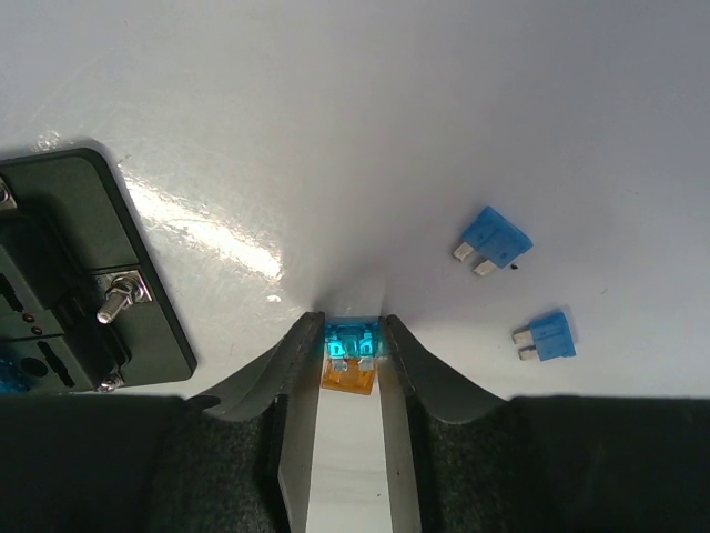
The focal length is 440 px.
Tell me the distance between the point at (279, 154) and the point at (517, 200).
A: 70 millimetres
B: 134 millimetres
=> A: 70 millimetres
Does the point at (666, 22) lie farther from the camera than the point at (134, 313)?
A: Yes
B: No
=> B: No
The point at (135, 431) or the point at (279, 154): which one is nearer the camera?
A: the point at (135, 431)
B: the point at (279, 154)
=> A: the point at (135, 431)
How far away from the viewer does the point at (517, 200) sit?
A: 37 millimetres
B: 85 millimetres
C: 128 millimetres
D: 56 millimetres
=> C: 128 millimetres
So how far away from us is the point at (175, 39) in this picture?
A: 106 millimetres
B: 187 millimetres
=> A: 106 millimetres
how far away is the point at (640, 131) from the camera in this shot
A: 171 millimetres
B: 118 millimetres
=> B: 118 millimetres
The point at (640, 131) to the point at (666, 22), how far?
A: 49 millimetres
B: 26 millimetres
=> B: 26 millimetres
